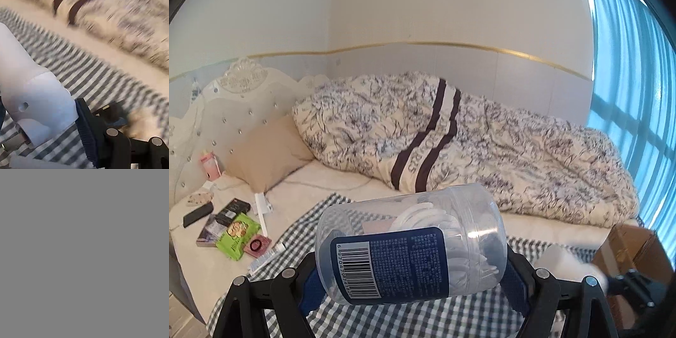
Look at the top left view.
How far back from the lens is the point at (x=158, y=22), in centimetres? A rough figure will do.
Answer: about 48 centimetres
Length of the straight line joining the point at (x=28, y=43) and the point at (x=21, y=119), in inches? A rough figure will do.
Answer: about 14 inches
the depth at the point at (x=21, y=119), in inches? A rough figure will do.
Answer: about 4 inches
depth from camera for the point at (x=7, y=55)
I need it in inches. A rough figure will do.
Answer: about 4 inches
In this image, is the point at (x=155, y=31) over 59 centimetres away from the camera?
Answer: no
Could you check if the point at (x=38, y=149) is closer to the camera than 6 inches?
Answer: no
